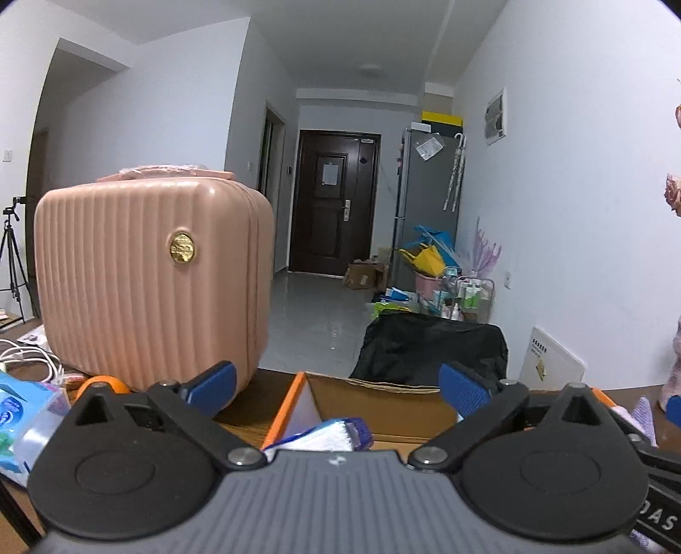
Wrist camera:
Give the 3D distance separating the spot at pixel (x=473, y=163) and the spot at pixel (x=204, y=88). 233.8 centimeters.
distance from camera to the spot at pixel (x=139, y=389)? 28.3 centimeters.
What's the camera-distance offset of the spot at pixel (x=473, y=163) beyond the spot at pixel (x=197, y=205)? 202.4 centimeters.
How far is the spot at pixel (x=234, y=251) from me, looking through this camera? 26.5 centimeters.
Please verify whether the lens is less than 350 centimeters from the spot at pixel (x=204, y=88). Yep.
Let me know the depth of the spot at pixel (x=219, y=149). 228.8 centimeters.
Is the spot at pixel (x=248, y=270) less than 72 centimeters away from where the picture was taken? Yep.
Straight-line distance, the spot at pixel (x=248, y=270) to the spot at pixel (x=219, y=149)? 243.3 centimeters.
